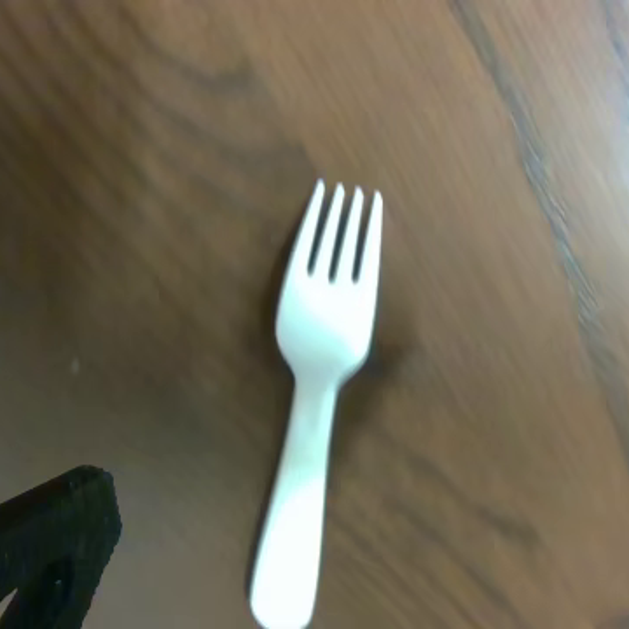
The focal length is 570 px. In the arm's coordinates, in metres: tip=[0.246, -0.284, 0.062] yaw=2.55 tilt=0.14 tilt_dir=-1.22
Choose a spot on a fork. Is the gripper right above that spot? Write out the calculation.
Fork: at (331, 290)
Spot straight below the gripper: (408, 341)
Offset right in the picture: about -0.021 m
Offset up in the picture: about 0.019 m
Picture right, in the arm's axes = (cos(yaw), sin(yaw)) = (cos(2.55), sin(2.55)) = (-0.830, 0.558)
Picture up, in the arm's axes = (-sin(yaw), cos(yaw)) = (-0.558, -0.830)
Move = offset right * picture right + offset up * picture up = -0.021 * (-0.830, 0.558) + 0.019 * (-0.558, -0.830) = (0.007, -0.027) m
New position = tip + move = (0.246, -0.284) + (0.007, -0.027) = (0.253, -0.311) m
Length of the move = sqrt(0.007^2 + (-0.027)^2) = 0.028 m
Lined up (within 0.02 m)? 0.028 >= 0.02, so no
